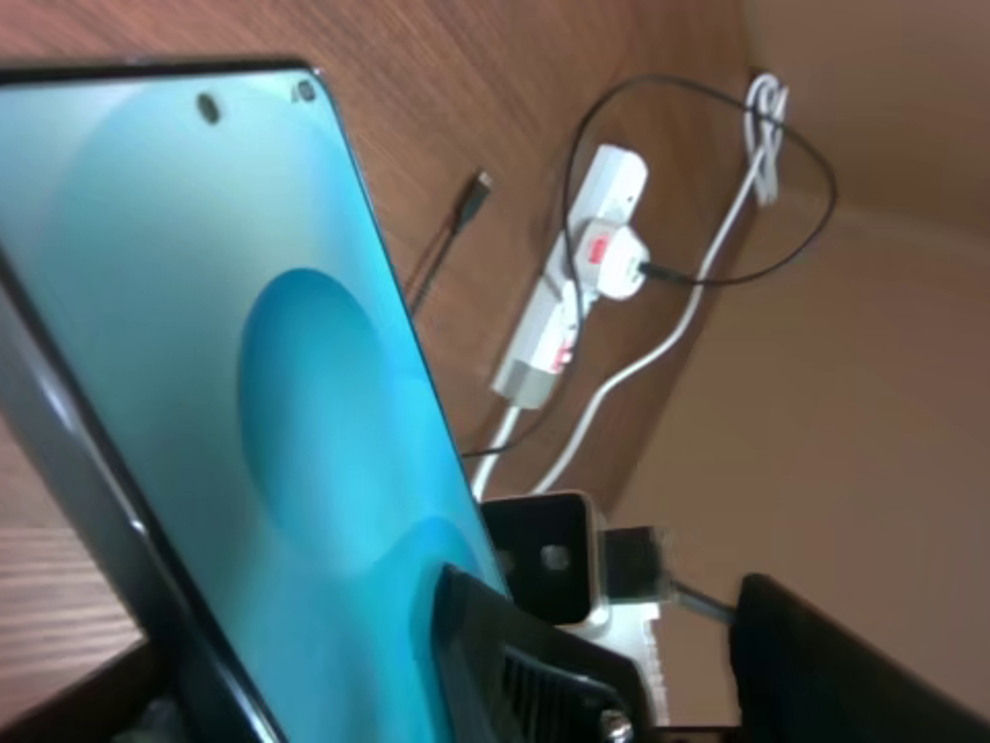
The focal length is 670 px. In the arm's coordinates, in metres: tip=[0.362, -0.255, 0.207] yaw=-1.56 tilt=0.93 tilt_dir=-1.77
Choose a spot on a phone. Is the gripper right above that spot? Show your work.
Phone: at (122, 205)
Spot straight below the gripper: (418, 553)
Error right in the image ≈ -0.019 m
Error up in the image ≈ 0.058 m
Image right, in the arm's axes = (cos(yaw), sin(yaw)) = (cos(-1.56), sin(-1.56)) = (0.011, -1.000)
Image up, in the arm's axes = (-sin(yaw), cos(yaw)) = (1.000, 0.011)
Move = error right × image right + error up × image up = -0.019 × (0.011, -1.000) + 0.058 × (1.000, 0.011) = (0.058, 0.020) m
Target = tip + move = (0.362, -0.255) + (0.058, 0.020) = (0.420, -0.235) m
Distance to move = √(0.058² + 0.020²) = 0.061 m
Lined up (within 0.02 m)? 0.061 ≥ 0.02, so no
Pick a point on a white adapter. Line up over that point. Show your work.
White adapter: at (609, 248)
Spot straight below the gripper: (418, 553)
Error right in the image ≈ 0.329 m
Error up in the image ≈ -0.114 m (measured parallel to the ground, though from here the point appears above the landing spot)
Image right, in the arm's axes = (cos(yaw), sin(yaw)) = (cos(-1.56), sin(-1.56)) = (0.011, -1.000)
Image up, in the arm's axes = (-sin(yaw), cos(yaw)) = (1.000, 0.011)
Move = error right × image right + error up × image up = 0.329 × (0.011, -1.000) + (-0.114) × (1.000, 0.011) = (-0.110, -0.330) m
Target = tip + move = (0.362, -0.255) + (-0.110, -0.330) = (0.252, -0.585) m
Distance to move = √((-0.110)² + (-0.330)²) = 0.348 m
Lined up before the move (within 0.02 m)? 0.348 ≥ 0.02, so no
